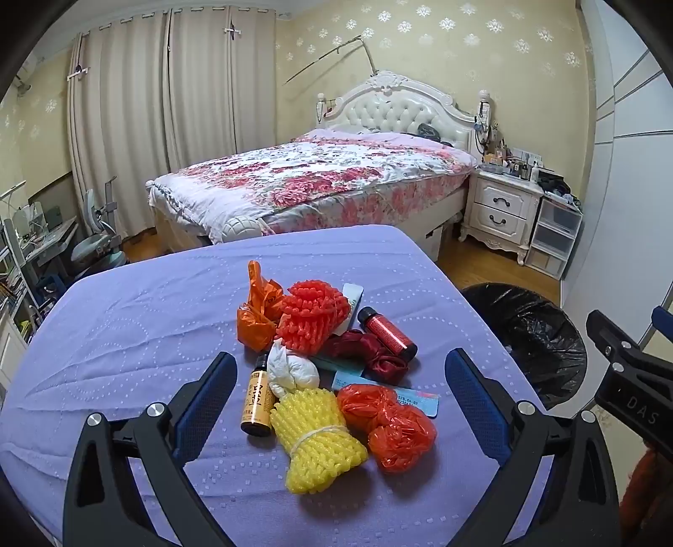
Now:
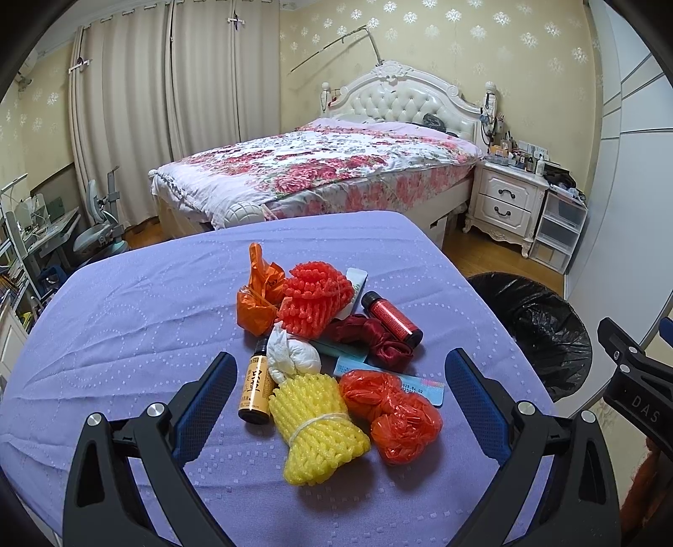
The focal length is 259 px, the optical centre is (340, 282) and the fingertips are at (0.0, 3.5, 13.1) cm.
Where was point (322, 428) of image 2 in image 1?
[322, 439]
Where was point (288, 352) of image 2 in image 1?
[288, 368]
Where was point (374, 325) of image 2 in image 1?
[370, 341]
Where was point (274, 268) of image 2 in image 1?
[272, 285]
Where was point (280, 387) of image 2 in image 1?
[281, 401]
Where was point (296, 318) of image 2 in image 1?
[295, 335]
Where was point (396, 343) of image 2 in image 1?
[392, 357]
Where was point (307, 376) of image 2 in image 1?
[306, 391]
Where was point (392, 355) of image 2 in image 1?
[388, 369]
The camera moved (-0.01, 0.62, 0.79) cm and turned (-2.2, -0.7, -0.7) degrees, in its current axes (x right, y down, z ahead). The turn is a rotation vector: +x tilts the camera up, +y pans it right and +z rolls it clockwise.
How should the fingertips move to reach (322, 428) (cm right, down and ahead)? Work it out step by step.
Same point in image 1: (322, 439)
Lens distortion: too large to triangulate
Depth by eye ≈ 12.6 cm
Right of the camera ≈ -1.0 cm
Down from the camera ≈ 8.0 cm
From the fingertips = (right, down, depth) - fingertips = (-1.0, 8.0, 12.6) - (0.0, 3.5, 13.1) = (-1.0, 4.5, -0.5) cm
Would closing now pinch that exact spot? no
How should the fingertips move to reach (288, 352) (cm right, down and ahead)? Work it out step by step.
Same point in image 1: (288, 368)
Lens distortion: small
Without the rotation = (288, 368) rotated by (2.2, 0.7, 0.7) degrees = (291, 356)
Shift in y = 356 - 352 = 4 px, too small to triangulate
Depth by eye ≈ 17.3 cm
Right of the camera ≈ -3.6 cm
Down from the camera ≈ 4.8 cm
From the fingertips = (right, down, depth) - fingertips = (-3.6, 4.8, 17.3) - (0.0, 3.5, 13.1) = (-3.6, 1.3, 4.2) cm
Would closing now pinch that exact spot? no
